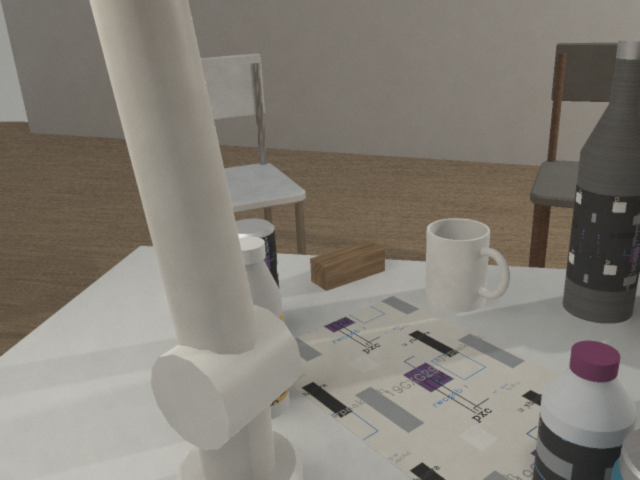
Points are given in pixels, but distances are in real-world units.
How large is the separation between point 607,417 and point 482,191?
9.884ft

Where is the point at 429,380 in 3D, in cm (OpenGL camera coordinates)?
(10.8, -13.9, -61.0)

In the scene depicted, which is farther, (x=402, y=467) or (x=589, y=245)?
(x=589, y=245)

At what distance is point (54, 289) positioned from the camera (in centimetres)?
243.3

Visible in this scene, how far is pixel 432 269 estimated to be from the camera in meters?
0.73

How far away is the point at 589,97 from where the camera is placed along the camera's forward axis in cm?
202.2

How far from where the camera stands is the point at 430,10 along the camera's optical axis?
11.907ft

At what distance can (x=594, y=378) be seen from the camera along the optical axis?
1.314ft

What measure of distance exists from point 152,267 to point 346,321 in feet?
1.07

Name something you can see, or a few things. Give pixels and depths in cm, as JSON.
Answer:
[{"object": "block", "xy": [347, 265], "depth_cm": 80.5}, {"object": "bottle", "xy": [608, 205], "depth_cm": 64.5}]

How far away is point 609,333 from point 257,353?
17.43 inches

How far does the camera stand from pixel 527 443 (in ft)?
1.71

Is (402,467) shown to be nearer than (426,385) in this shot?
Yes

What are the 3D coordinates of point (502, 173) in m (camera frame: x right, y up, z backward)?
(1.061, 0.387, -3.594)

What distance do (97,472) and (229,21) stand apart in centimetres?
404.6

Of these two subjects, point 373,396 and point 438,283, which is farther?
point 438,283

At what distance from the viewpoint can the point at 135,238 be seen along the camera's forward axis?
9.520 feet

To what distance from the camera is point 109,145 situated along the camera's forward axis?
472.5cm
